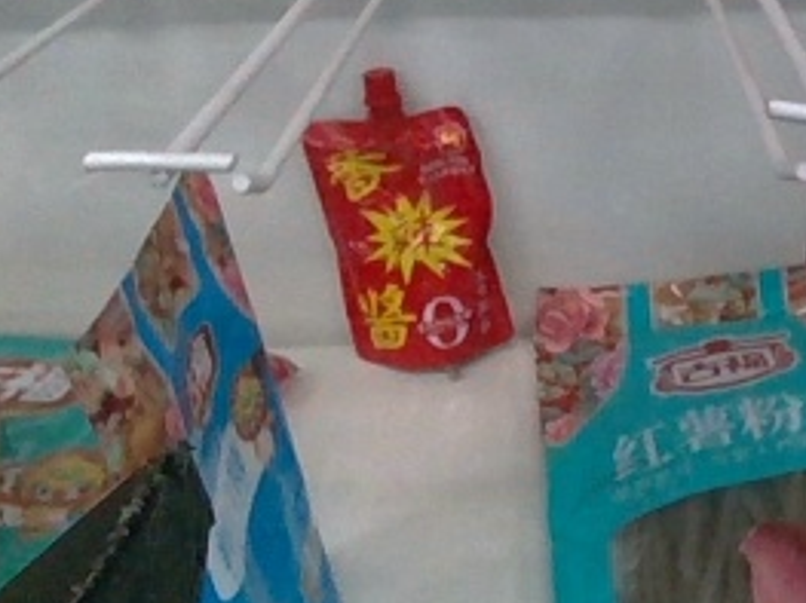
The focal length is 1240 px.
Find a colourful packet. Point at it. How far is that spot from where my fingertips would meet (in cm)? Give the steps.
Where the fingertips would meet: pixel (698, 510), depth ≈ 10.0 cm
Colourful packet: pixel (399, 176), depth ≈ 68.3 cm
Forward = object depth - fingertip depth = 68.3 - 10.0 = 58.3 cm
Right of the fingertips ≈ -11.4 cm
Down from the fingertips ≈ -5.4 cm
Straight-line distance = √(forward² + right² + down²) = √(58.3² + (-11.4)² + (-5.4)²) = 59.6 cm
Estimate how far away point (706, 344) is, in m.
0.68
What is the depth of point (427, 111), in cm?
67.8
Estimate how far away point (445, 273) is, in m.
0.70
